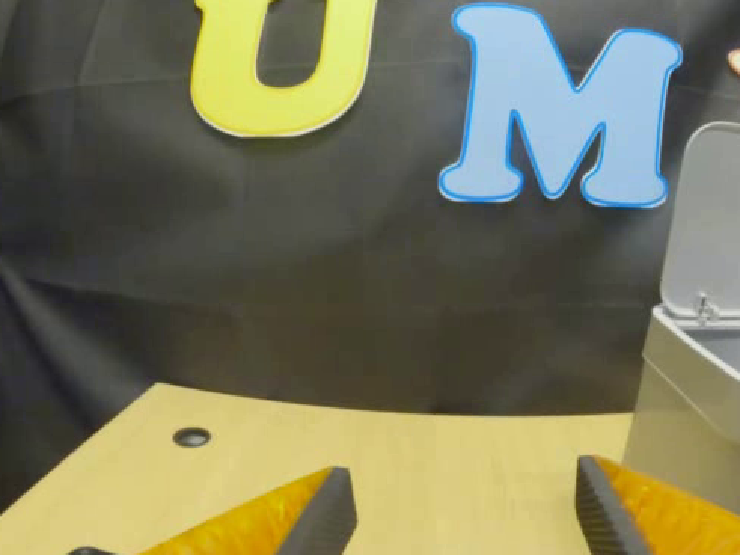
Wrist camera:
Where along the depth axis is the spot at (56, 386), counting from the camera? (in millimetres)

I'd say 817 mm.

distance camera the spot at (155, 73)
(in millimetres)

The spot at (155, 73) sits about 638 mm away.

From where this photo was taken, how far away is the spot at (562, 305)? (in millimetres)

The depth is 662 mm.

